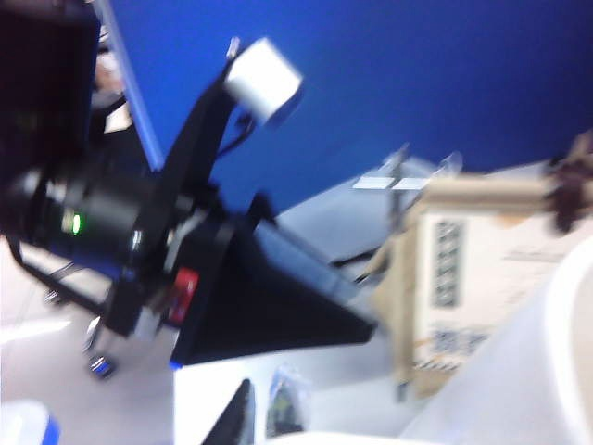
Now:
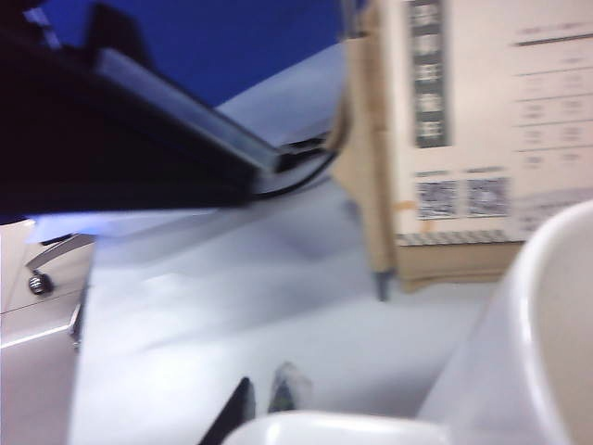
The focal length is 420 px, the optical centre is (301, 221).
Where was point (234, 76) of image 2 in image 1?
[289, 188]
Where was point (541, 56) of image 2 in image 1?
[520, 268]
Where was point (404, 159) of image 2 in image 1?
[425, 313]
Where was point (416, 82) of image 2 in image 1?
[439, 268]
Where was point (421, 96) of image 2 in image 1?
[441, 277]
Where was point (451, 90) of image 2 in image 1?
[461, 277]
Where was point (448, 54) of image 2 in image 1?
[461, 256]
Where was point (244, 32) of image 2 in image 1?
[302, 158]
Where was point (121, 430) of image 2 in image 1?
out of view
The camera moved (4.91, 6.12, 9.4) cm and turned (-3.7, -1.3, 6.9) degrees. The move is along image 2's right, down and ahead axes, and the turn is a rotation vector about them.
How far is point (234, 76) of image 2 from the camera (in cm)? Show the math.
Same point in image 1: (289, 188)
Lens distortion: small
Corrected for the turn = (289, 188) rotated by (3.7, 1.3, -6.9) degrees = (293, 162)
Parallax in y = 162 - 76 = 86 px
Pixels from centre = 162 - 221 = -59 px
Depth = (focal length · move down - pixels from centre · move ahead) / parallax = (420 · 6.12 - (-59) · 9.4) / 86 = (2570.4 - (-554.6)) / 86 = 3125 / 86 = 36.3 cm
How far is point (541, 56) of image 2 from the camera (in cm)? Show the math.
Same point in image 1: (520, 268)
Lens distortion: small
Corrected for the turn = (520, 268) rotated by (3.7, 1.3, -6.9) degrees = (534, 214)
Parallax in y = 214 - 56 = 158 px
Pixels from centre = 214 - 221 = -7 px
Depth = (focal length · move down - pixels from centre · move ahead) / parallax = (420 · 6.12 - (-7) · 9.4) / 158 = (2570.4 - (-65.8)) / 158 = 2636.2 / 158 = 16.7 cm
